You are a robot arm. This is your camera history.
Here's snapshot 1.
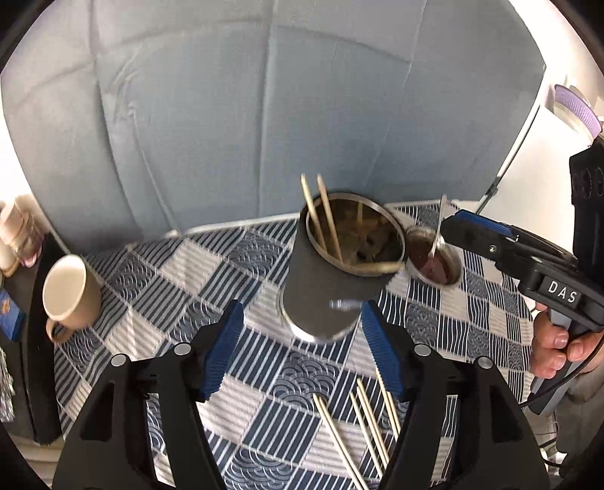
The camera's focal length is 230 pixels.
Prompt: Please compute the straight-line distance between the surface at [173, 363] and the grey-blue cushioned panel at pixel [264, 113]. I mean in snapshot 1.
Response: Roughly 0.273 metres in a straight line.

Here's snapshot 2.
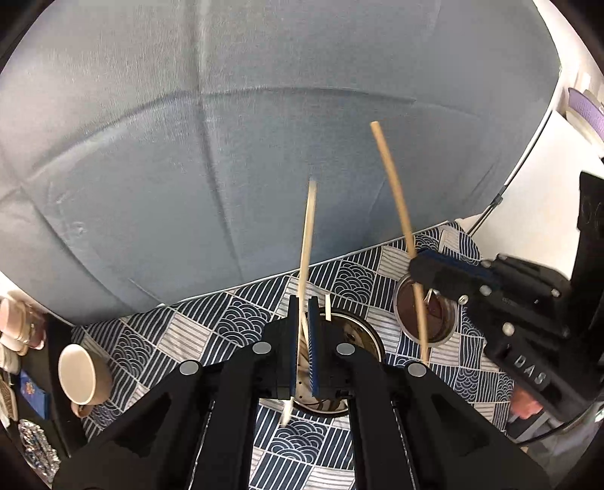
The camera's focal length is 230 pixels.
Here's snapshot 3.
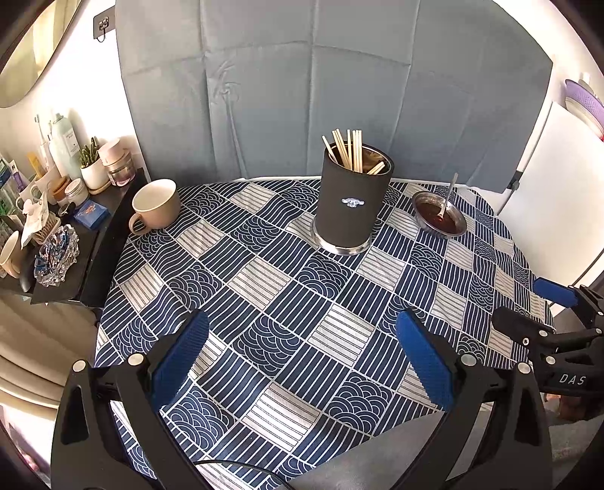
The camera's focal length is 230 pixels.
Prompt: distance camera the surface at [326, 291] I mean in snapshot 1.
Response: Looks like 0.200 metres.

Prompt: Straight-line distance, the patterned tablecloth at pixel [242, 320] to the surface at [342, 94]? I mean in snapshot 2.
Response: Around 0.340 metres.

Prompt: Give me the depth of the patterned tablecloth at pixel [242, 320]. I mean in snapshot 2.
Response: Around 0.355 metres.

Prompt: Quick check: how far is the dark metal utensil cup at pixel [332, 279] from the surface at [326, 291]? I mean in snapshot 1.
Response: Roughly 0.020 metres.

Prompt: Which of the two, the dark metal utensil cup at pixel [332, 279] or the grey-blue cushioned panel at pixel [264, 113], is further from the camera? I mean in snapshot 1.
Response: Probably the grey-blue cushioned panel.

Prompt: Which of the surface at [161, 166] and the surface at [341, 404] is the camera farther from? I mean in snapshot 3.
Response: That would be the surface at [161, 166].

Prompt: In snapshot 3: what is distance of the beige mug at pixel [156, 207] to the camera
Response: Close to 0.358 metres.

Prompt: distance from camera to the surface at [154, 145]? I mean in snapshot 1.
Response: The depth is 0.225 metres.

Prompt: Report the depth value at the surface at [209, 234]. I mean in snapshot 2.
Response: It's roughly 0.247 metres from the lens.

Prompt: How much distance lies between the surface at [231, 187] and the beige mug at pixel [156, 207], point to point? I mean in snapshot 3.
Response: Roughly 0.193 metres in a straight line.

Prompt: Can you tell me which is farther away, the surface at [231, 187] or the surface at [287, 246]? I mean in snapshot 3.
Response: The surface at [231, 187] is farther.

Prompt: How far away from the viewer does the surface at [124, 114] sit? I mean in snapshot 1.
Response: Its depth is about 0.175 metres.

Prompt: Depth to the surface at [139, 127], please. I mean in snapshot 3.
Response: The surface at [139, 127] sits about 0.365 metres away.

